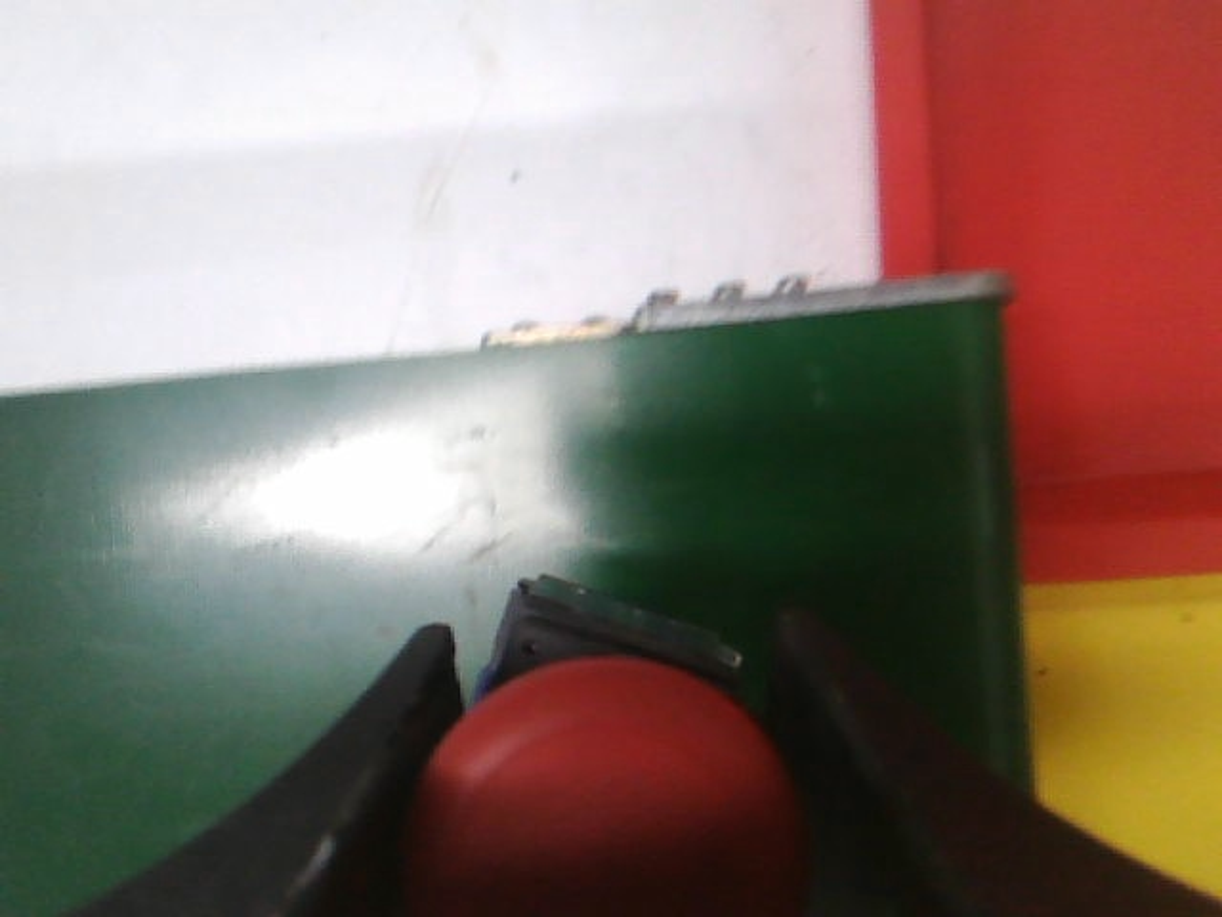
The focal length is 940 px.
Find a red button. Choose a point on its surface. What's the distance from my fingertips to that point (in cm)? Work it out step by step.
Where the fingertips would meet: at (629, 694), depth ≈ 11.7 cm
Red button: at (602, 784), depth ≈ 8.2 cm
Forward = object depth − fingertip depth = 8.2 − 11.7 = -3.5 cm
Right of the fingertips ≈ -0.3 cm
Down from the fingertips ≈ -0.2 cm
Distance = √(forward² + right² + down²) = √((-3.5)² + (-0.3)² + (-0.2)²) = 3.5 cm
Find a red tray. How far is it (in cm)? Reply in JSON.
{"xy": [1089, 251], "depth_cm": 26.0}
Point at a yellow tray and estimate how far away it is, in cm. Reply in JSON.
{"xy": [1127, 726], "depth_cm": 25.3}
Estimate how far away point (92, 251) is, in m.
0.278
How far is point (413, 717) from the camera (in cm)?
9.2
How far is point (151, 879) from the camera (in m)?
0.065
